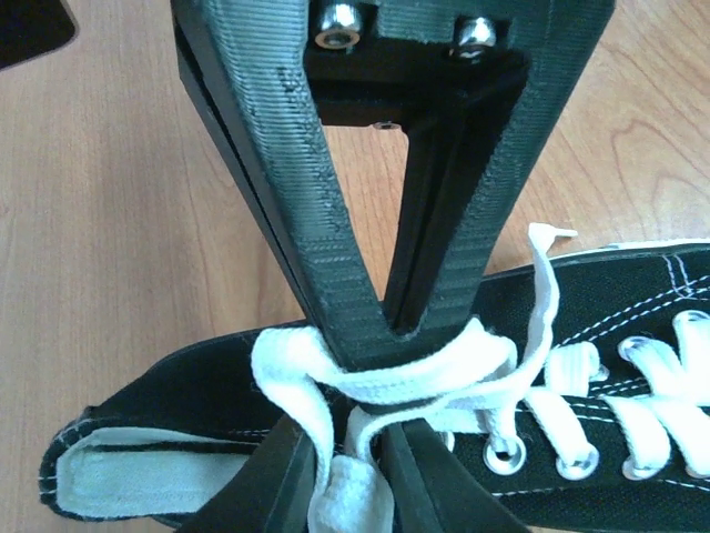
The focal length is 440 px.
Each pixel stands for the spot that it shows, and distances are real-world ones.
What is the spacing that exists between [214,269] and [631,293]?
158 millimetres

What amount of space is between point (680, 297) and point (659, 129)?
0.099m

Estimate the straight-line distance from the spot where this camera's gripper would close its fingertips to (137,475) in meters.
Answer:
0.059

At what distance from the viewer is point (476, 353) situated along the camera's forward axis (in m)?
0.080

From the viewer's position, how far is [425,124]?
0.095m

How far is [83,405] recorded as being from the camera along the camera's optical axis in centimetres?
17.7

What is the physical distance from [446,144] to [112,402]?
12.1cm

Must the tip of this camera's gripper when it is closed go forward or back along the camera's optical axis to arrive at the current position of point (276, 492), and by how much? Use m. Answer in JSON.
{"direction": "back", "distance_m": 0.034}

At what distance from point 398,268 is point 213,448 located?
0.251 ft

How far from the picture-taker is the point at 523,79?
2.68 inches

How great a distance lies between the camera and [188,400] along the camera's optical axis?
0.132m

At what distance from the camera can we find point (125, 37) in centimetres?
25.7

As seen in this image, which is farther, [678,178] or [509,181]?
[678,178]

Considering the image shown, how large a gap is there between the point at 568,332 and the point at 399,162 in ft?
0.347

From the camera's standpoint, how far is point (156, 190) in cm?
21.2

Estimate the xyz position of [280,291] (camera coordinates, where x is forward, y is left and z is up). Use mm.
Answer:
(184, 30, -10)

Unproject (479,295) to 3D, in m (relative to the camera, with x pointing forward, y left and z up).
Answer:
(0.144, -0.043, -0.009)

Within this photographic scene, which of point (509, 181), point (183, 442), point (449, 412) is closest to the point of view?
point (509, 181)

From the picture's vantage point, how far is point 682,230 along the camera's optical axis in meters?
0.169

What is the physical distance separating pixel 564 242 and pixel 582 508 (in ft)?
0.326

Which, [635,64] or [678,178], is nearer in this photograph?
[678,178]

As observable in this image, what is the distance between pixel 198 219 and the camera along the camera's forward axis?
0.203 m

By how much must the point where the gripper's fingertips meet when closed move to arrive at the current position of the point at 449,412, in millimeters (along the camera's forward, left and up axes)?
(2, -22, 2)

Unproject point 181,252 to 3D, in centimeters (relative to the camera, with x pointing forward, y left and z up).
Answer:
(19.7, 7.7, 0.7)

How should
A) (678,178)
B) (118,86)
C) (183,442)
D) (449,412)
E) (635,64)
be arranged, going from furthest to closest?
(118,86), (635,64), (678,178), (183,442), (449,412)

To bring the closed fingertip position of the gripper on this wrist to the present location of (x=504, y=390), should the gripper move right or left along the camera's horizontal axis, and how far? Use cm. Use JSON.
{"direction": "right", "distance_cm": 3.1}

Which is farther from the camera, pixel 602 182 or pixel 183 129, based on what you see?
pixel 183 129
